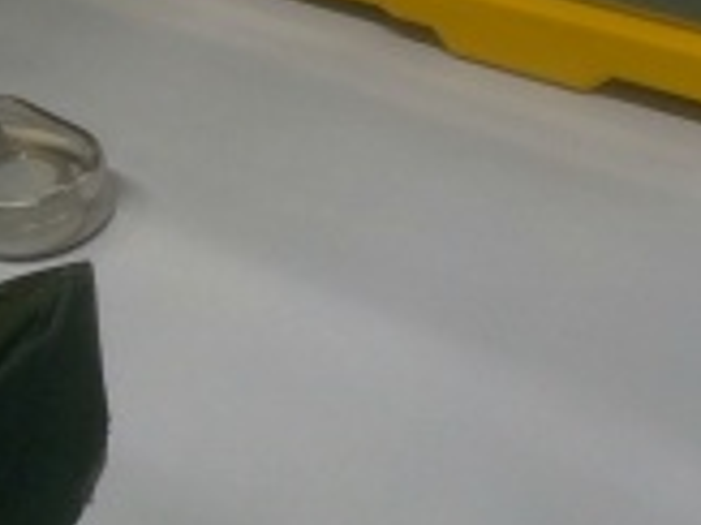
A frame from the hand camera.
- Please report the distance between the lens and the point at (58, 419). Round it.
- About 8 centimetres
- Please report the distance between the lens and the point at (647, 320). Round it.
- About 22 centimetres
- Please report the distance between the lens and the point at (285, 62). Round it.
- About 32 centimetres
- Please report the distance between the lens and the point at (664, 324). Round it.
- About 22 centimetres
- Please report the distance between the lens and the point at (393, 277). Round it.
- About 24 centimetres
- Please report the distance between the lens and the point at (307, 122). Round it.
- About 29 centimetres
